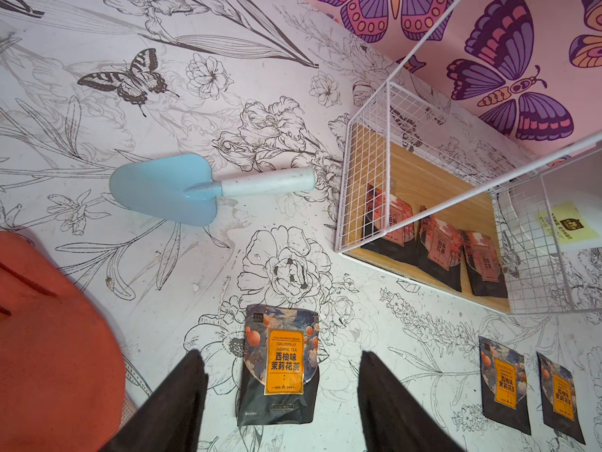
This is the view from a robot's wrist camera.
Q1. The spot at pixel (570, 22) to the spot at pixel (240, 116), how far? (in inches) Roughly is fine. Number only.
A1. 22

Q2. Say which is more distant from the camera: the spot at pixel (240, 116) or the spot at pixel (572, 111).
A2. spot at pixel (572, 111)

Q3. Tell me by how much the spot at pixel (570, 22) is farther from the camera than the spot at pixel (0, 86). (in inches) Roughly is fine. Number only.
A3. 9

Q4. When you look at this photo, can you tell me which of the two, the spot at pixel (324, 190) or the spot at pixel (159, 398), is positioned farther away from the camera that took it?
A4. spot at pixel (324, 190)

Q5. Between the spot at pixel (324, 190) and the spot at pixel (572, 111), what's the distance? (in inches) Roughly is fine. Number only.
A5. 24

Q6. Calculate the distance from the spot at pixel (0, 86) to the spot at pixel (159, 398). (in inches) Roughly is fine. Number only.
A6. 12

